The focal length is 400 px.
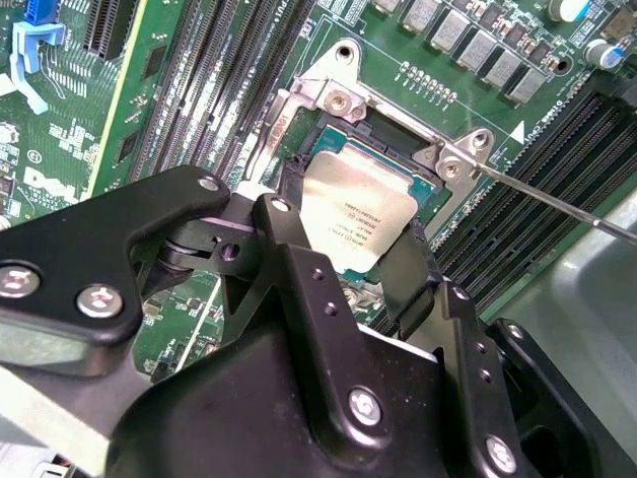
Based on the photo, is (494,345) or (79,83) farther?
(79,83)

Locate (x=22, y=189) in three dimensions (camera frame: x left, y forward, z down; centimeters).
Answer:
(11.6, 15.6, -2.0)

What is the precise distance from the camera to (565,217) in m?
0.155

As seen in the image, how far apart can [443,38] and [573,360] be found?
12.2 cm

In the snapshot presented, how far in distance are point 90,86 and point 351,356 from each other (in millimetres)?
126

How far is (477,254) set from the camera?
165mm

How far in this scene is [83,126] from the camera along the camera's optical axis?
141 mm

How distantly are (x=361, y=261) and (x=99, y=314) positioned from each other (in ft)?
0.361

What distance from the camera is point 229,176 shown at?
0.485 ft

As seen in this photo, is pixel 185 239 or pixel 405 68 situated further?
pixel 405 68

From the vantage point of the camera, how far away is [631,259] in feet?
0.480

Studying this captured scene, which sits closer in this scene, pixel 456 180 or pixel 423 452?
pixel 423 452

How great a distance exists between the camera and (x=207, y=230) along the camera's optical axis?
0.100 metres

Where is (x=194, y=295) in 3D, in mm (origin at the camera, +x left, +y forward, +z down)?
(57, 184, 26)

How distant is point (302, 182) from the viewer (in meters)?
0.133

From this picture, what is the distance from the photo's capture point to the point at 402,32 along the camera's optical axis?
12.2 cm

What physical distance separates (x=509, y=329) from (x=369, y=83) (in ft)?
0.287

